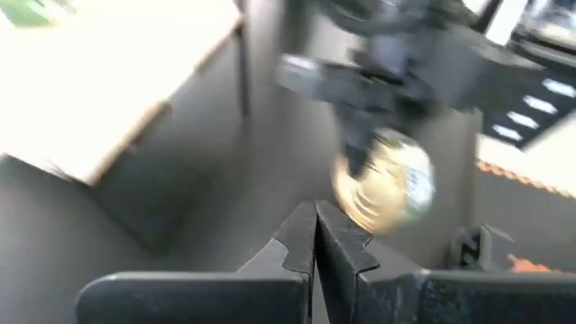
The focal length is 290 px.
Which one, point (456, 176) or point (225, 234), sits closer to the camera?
point (225, 234)

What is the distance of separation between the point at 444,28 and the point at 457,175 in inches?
9.75

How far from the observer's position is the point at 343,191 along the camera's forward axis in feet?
0.879

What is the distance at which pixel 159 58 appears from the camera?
0.717ft

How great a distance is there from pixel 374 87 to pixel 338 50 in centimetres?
30.4

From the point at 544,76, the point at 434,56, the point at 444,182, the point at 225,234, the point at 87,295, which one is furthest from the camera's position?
the point at 544,76

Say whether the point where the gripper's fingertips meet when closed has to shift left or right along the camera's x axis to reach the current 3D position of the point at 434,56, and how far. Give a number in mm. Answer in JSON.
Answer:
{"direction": "right", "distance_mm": 76}

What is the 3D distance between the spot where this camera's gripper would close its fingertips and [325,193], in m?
0.231

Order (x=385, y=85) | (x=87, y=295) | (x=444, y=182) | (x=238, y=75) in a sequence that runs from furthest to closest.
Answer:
(x=238, y=75) > (x=444, y=182) > (x=385, y=85) > (x=87, y=295)

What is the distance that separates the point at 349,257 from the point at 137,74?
8.20 inches

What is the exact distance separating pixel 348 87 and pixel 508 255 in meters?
0.219

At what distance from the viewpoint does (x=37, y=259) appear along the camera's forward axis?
0.898 ft

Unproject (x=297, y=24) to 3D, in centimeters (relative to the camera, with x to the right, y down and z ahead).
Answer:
(1.3, -24.2, 50.3)

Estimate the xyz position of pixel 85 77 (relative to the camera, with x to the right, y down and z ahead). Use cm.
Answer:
(-14.5, -6.1, 20.4)

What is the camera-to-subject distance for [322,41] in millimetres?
484

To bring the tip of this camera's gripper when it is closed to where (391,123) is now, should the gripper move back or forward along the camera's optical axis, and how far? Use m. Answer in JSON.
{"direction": "forward", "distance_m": 0.119}

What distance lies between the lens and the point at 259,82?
1.385 ft

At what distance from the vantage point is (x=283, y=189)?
33.6 centimetres

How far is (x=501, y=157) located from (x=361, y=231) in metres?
1.786

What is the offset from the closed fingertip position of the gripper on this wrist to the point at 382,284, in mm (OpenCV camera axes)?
(5, 1, -61)

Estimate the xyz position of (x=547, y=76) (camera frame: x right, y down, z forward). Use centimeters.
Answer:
(45.4, -15.6, 50.8)

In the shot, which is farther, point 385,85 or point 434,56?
point 385,85

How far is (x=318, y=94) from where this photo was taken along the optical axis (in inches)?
7.15

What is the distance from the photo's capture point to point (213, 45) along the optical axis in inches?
9.56

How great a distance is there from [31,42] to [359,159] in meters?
0.269

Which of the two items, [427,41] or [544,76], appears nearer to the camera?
[427,41]

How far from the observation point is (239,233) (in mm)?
305
